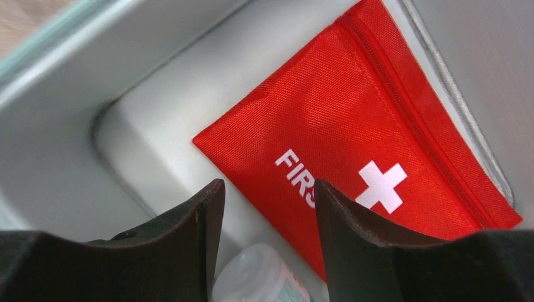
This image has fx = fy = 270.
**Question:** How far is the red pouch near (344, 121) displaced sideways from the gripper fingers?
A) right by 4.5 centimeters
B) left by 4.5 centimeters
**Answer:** A) right by 4.5 centimeters

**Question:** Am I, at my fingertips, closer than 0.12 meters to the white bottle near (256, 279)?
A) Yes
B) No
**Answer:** A) Yes

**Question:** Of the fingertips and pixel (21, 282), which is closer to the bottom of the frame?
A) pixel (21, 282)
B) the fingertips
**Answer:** A) pixel (21, 282)

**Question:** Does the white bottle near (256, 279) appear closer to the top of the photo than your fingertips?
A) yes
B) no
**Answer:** B) no

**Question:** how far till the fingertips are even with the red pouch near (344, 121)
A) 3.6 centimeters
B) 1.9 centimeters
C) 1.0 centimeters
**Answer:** A) 3.6 centimeters

